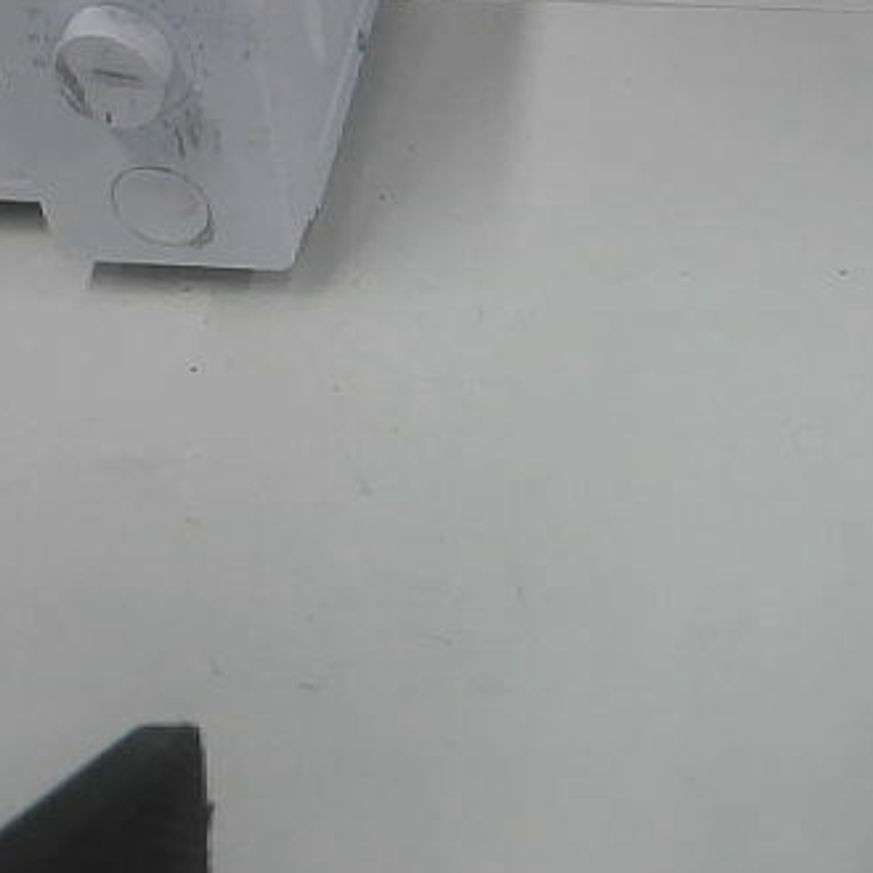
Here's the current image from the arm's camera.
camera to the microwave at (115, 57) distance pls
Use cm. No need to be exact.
Depth: 43 centimetres.
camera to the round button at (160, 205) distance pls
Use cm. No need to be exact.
Depth: 50 centimetres.
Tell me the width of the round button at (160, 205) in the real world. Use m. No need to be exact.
Maybe 0.03 metres.
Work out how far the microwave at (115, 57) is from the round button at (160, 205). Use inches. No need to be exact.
That's roughly 3 inches.
